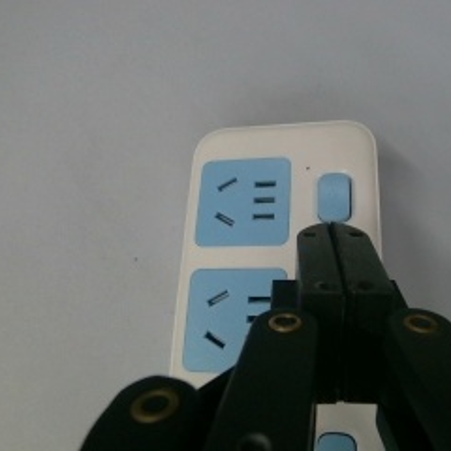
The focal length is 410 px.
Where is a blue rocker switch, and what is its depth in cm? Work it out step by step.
Location: (335, 196)
Edge pixels: (318, 197), (350, 197)
Span in the image = 350 - 318 = 32 px
Actual span: about 1.1 cm
Distance = focal length * actual span / span in the image = 410 * 1.1 / 32 = 14.1 cm
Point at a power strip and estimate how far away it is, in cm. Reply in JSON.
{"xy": [284, 141], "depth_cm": 15.4}
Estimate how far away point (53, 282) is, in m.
0.184
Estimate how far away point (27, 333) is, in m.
0.179
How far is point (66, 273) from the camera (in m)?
0.185
